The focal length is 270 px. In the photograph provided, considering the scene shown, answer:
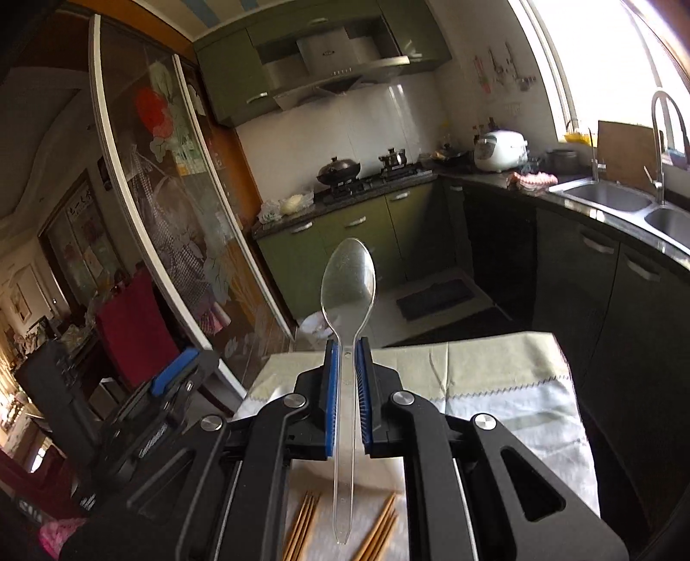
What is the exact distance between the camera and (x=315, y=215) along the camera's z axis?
1614 mm

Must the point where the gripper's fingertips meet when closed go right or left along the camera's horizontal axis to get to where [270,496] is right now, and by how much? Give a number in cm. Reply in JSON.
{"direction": "left", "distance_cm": 1.7}

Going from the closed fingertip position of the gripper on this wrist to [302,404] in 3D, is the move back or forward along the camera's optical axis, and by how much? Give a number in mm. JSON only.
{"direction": "back", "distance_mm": 52}

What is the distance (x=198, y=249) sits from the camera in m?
1.008

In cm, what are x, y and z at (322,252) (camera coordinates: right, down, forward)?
(-12.9, -21.0, 173.2)

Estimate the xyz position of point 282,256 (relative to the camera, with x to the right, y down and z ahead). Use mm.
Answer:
(-397, -186, 1715)

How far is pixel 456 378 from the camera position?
0.379 m

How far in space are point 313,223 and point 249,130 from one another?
1.046m

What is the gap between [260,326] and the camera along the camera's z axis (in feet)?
4.630

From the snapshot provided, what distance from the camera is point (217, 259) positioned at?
45.67 inches

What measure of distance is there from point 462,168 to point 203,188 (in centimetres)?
151.6

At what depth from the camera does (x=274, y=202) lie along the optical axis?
1.786m

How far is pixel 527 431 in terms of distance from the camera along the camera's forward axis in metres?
0.248

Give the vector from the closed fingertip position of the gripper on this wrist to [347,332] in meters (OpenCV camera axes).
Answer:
(0.001, -0.013, 0.002)

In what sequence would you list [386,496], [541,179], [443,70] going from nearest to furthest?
[386,496]
[541,179]
[443,70]

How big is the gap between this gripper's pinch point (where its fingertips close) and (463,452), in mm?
77

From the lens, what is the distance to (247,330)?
4.075ft

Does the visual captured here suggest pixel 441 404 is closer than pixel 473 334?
Yes

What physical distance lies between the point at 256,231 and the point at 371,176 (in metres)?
0.929

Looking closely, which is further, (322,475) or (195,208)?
(195,208)

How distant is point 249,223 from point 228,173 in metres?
0.387

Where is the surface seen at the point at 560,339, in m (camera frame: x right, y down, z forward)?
(0.891, 0.224, 0.796)

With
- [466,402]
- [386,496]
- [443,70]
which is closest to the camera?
[386,496]

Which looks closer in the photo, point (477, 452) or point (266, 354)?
point (477, 452)

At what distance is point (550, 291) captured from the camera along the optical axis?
2.688 ft

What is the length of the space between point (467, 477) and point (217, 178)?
160.7cm

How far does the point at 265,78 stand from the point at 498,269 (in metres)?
1.847
